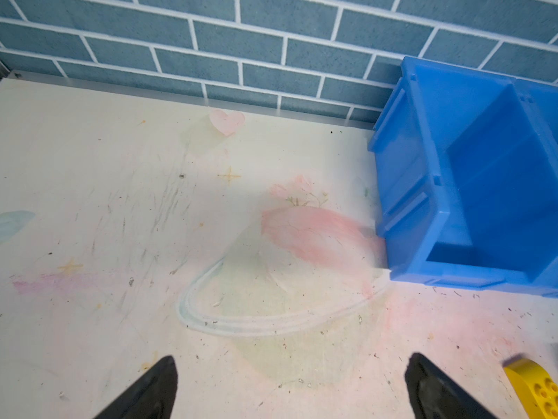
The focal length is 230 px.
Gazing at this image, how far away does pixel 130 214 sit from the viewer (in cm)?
29.3

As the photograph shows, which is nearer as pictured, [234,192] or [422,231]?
[422,231]

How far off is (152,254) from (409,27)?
1.338 ft

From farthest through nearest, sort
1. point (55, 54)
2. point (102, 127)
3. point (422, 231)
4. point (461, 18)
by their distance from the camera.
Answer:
point (55, 54), point (102, 127), point (461, 18), point (422, 231)

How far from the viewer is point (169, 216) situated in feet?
0.969

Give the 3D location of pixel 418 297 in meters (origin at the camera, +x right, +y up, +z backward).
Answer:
(0.171, -0.101, -0.272)

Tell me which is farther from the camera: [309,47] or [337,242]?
[309,47]

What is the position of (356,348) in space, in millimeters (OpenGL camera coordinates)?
(85, -141, -242)

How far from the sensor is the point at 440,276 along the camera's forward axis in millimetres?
236

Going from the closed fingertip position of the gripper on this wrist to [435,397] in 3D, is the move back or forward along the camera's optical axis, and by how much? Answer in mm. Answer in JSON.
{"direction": "back", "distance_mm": 21}

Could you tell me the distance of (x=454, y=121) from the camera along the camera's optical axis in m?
0.347

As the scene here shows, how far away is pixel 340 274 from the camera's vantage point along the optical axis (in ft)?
0.911

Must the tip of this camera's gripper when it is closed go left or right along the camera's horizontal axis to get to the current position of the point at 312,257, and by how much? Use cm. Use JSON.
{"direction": "right", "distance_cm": 3.7}

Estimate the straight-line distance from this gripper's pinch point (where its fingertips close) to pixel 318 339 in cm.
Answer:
17.4

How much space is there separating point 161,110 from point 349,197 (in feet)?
0.998

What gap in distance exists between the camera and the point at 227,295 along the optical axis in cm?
25.8

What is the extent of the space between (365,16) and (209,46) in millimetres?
213

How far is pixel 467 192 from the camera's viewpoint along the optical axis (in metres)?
0.334

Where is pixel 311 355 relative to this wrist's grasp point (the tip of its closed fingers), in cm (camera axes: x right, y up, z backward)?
(2.9, -8.8, -14.4)

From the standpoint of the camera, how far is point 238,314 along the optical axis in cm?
25.0

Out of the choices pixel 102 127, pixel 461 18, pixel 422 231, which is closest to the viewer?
pixel 422 231

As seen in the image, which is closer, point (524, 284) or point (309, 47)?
point (524, 284)

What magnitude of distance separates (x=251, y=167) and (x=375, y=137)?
0.629 feet

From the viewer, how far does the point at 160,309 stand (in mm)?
247

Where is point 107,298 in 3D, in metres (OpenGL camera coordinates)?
(-0.177, -0.087, -0.249)

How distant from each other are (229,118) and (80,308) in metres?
0.287

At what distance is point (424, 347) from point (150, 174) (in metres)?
0.389
